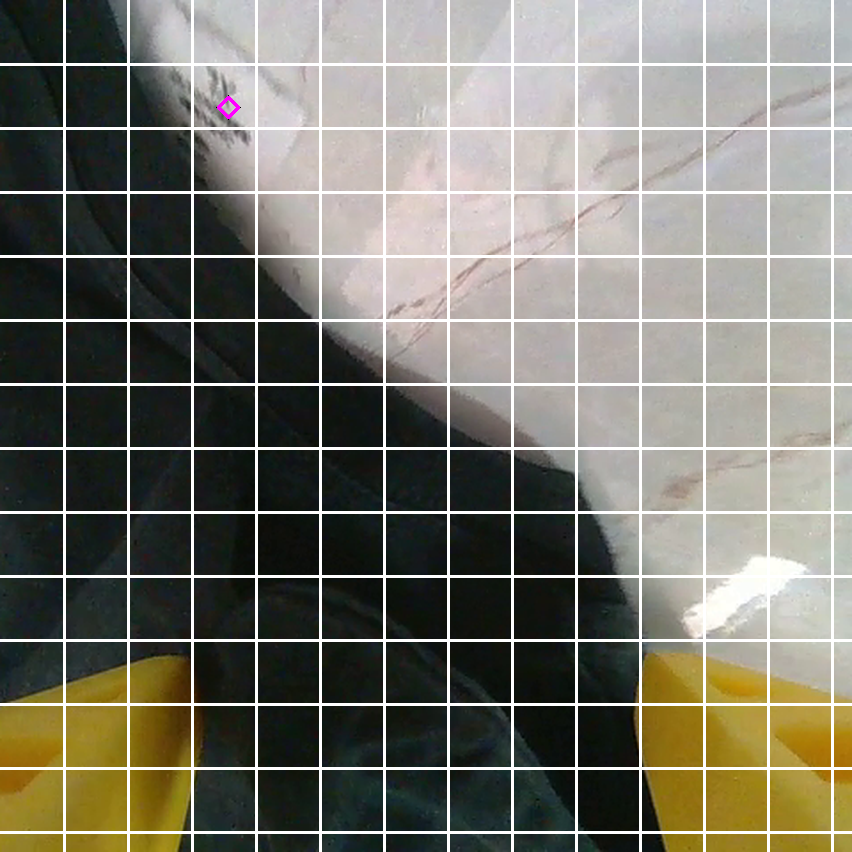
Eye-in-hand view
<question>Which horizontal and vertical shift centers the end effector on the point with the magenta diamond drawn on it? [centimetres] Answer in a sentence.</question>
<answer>The move is 3.1 centimeters to the left and 6.9 centimeters up.</answer>
